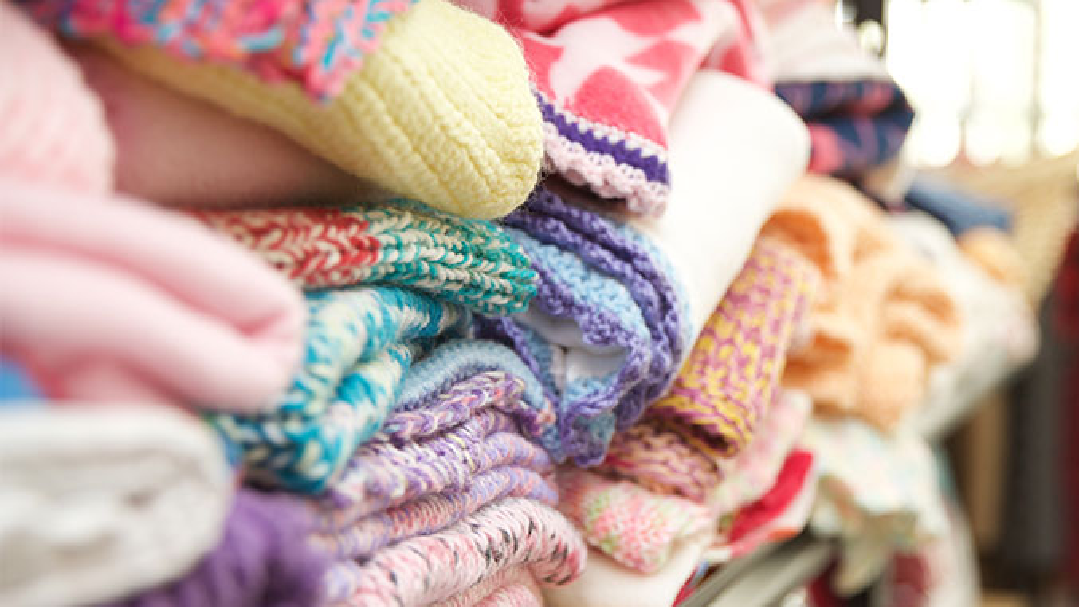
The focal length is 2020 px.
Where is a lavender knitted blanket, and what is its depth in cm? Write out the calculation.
Location: (592, 322)
Endpoints: (572, 204), (601, 459)
Size in pixels = √((601 − 572)² + (459 − 204)²) = 257 px
Actual size ≈ 15.7 cm
Distance from the camera = focal length × actual size / size in pixels = 2020 × 15.7 / 257 = 123.4 cm
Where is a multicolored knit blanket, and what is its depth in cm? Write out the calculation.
Location: (388, 250)
Endpoints: (196, 215), (531, 273)
Size in pixels = √((531 − 196)² + (273 − 215)²) = 340 px
Actual size ≈ 17.6 cm
Distance from the camera = focal length × actual size / size in pixels = 2020 × 17.6 / 340 = 104.6 cm
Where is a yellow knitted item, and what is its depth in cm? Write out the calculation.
Location: (402, 109)
Endpoints: (102, 45), (542, 131)
Size in pixels = √((542 − 102)² + (131 − 45)²) = 448 px
Actual size ≈ 22.4 cm
Distance from the camera = focal length × actual size / size in pixels = 2020 × 22.4 / 448 = 101.0 cm
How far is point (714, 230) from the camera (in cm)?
135.5
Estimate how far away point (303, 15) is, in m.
0.917
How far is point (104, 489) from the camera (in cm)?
79.2
